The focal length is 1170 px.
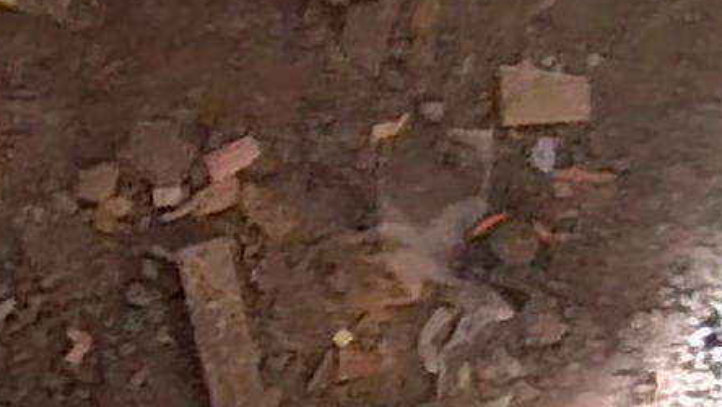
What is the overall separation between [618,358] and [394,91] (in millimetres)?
348

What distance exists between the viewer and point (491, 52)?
1177 millimetres

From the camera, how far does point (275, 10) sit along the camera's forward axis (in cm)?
115.5

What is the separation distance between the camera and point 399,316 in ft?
3.774

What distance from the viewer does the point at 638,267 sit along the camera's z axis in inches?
45.97

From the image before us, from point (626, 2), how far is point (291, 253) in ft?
1.386

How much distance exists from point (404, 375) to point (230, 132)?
29.1cm

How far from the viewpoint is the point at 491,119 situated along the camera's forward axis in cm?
117.9

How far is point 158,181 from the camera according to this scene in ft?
3.647

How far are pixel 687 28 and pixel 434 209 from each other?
12.53 inches

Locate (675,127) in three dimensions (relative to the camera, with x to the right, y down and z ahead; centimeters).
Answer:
(31.9, -7.6, 118.7)

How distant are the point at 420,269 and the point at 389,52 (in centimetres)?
21.6

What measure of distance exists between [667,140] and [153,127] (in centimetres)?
51.1

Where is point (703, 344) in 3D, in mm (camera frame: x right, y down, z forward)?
(342, 141, 1157)

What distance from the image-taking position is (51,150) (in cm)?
109.8

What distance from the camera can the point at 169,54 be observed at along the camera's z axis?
1.137m

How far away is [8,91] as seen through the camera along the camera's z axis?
1092 mm

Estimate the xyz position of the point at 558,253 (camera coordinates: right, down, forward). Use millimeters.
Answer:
(198, 50, 1168)
